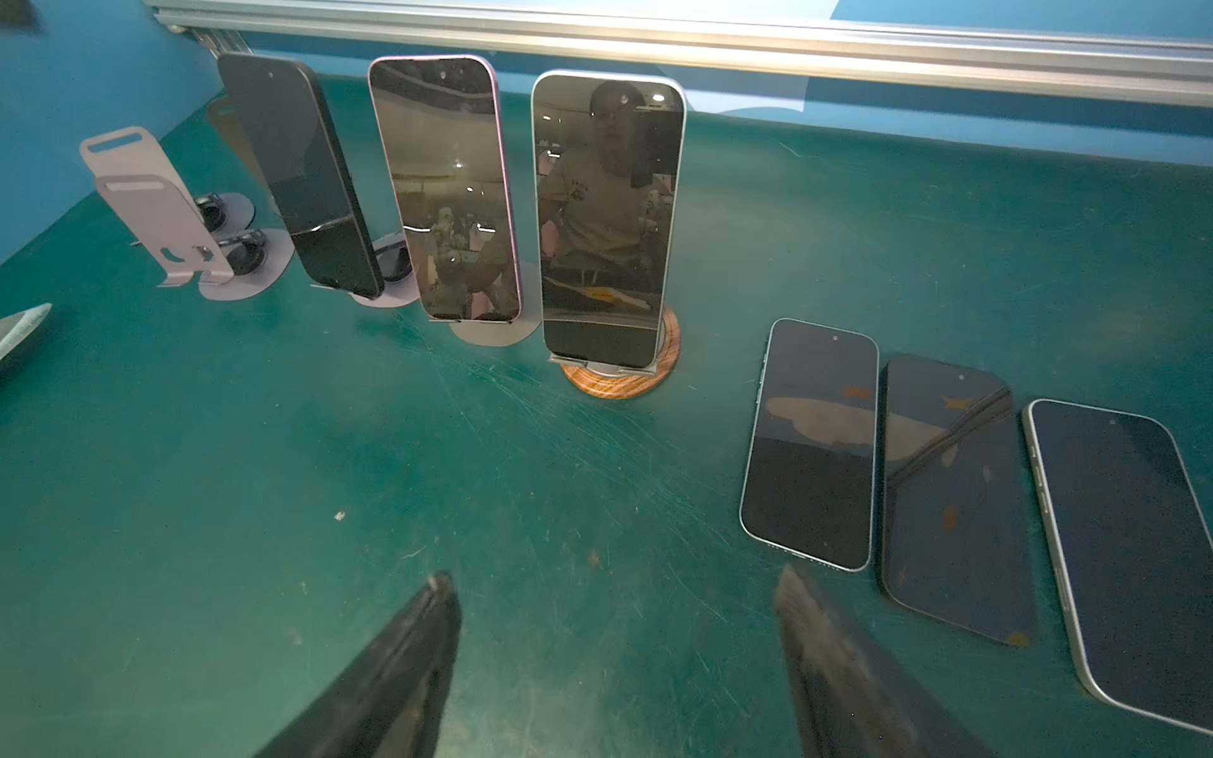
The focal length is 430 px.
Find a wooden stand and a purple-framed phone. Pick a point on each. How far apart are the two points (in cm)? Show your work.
Wooden stand: at (629, 385), depth: about 29.7 cm
Purple-framed phone: at (436, 98), depth: about 23.3 cm
Gap across the image: about 18.7 cm
Depth gap = 29.7 - 23.3 = 6.4 cm
Total distance = sqrt(gap across the image^2 + depth gap^2) = sqrt(18.7^2 + 6.4^2) = 19.8 cm
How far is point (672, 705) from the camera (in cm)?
21.2
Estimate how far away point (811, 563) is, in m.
0.238
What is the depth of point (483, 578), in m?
0.248
